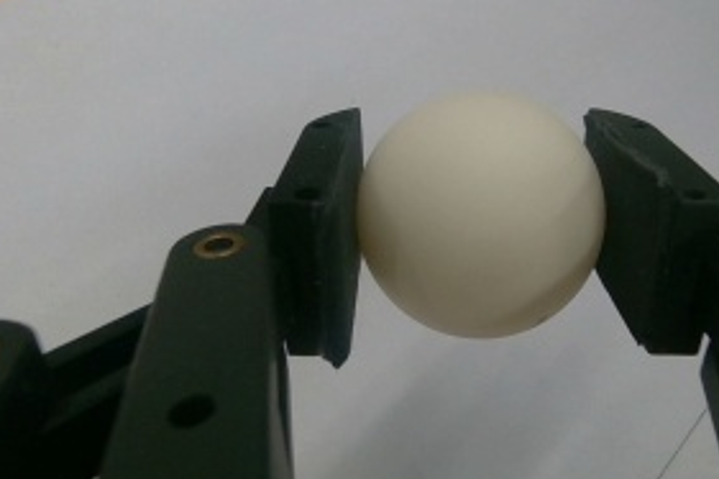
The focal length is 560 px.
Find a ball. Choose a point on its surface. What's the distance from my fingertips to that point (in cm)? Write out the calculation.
Where the fingertips would meet: pixel (461, 180), depth ≈ 10.8 cm
Ball: pixel (523, 203), depth ≈ 9.2 cm
Forward = object depth - fingertip depth = 9.2 - 10.8 = -1.6 cm
Right of the fingertips ≈ 1.0 cm
Down from the fingertips ≈ 0.4 cm
Straight-line distance = √(forward² + right² + down²) = √((-1.6)² + 1.0² + 0.4²) = 1.9 cm
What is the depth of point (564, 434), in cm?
15.7
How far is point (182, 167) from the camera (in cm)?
19.4
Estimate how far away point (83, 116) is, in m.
0.202
